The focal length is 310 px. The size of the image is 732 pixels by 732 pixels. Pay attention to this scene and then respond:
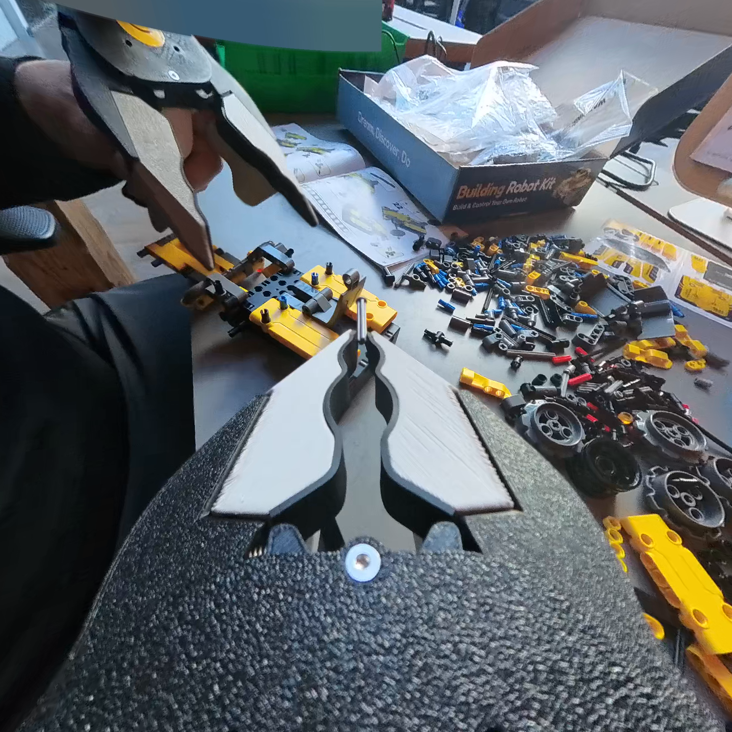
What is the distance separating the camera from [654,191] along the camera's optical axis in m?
0.472

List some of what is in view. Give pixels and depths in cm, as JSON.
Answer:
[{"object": "thin black axle", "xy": [360, 317], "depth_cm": 15.0}, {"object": "vehicle", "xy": [293, 305], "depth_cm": 20.8}]

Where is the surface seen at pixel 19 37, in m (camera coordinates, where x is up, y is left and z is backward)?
(3.157, 3.337, -2.955)

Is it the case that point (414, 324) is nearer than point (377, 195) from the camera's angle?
Yes

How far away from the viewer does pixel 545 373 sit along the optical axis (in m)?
0.238

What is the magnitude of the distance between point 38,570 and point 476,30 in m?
4.107

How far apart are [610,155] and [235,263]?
1.504 feet

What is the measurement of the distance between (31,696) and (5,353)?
19.6cm

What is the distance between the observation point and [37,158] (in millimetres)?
244

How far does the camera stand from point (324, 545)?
15.3cm

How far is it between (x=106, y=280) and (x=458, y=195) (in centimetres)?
102.6

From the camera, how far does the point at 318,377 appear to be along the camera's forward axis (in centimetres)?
10.4

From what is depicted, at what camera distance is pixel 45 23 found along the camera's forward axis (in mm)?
3329

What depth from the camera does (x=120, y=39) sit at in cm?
17.6

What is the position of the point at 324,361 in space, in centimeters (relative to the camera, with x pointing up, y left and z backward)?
(0.2, 1.5, -11.2)

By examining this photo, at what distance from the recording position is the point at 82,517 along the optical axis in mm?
206

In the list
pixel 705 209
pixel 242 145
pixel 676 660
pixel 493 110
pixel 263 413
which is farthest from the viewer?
pixel 705 209

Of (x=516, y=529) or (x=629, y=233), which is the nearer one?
(x=516, y=529)
